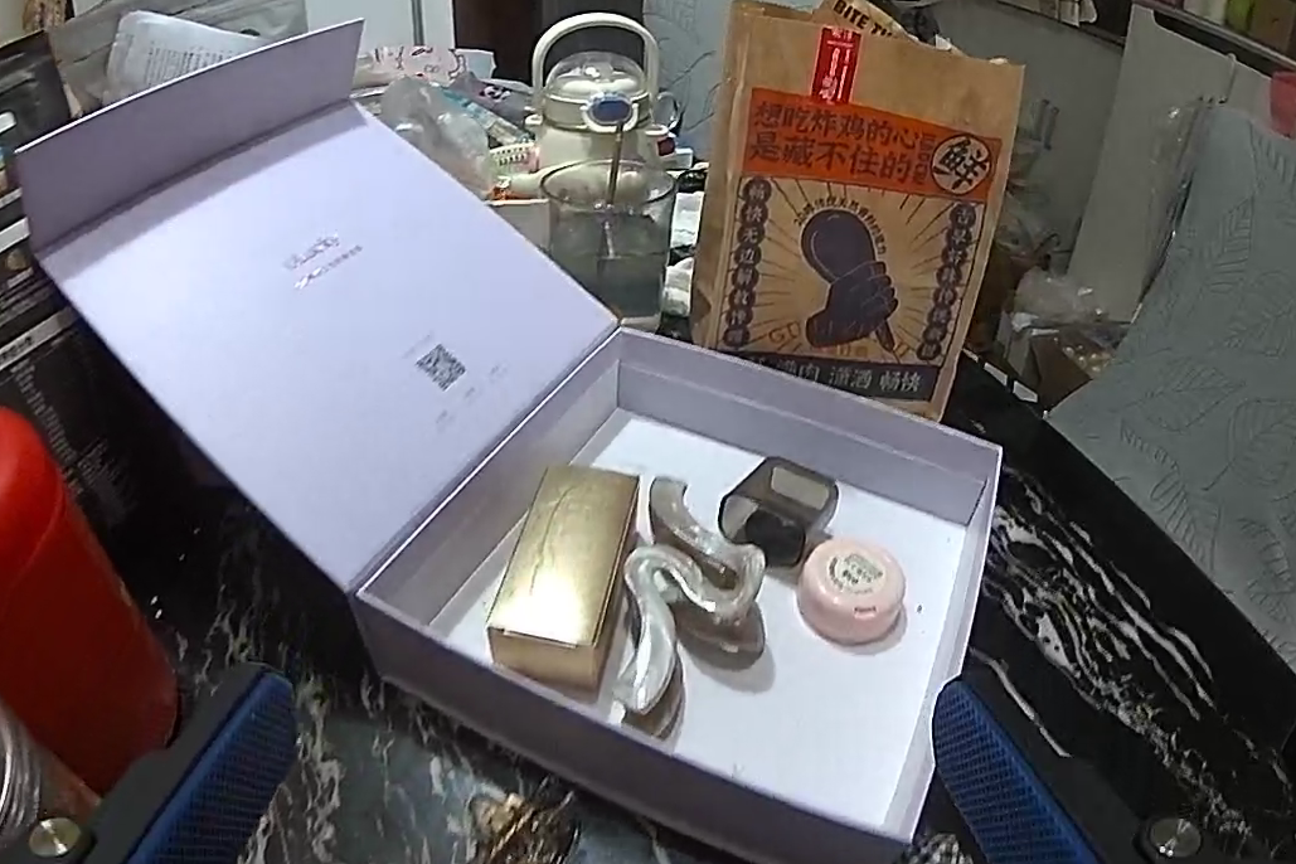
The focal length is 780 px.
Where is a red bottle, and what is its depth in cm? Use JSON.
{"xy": [8, 591], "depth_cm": 19.0}
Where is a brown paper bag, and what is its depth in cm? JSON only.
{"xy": [852, 226], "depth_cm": 37.4}
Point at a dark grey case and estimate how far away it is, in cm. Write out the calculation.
Pixel: (782, 509)
Edge pixels: (739, 482), (824, 538)
Apparent size = sqrt((824 - 739)**2 + (538 - 482)**2) = 102 px
True size ~ 4.8 cm
Depth = focal length * true size / apparent size = 780 * 4.8 / 102 = 36.7 cm
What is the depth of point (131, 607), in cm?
26.9
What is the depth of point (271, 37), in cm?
48.4
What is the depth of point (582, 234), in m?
0.501
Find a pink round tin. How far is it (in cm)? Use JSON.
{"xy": [852, 591], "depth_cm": 32.5}
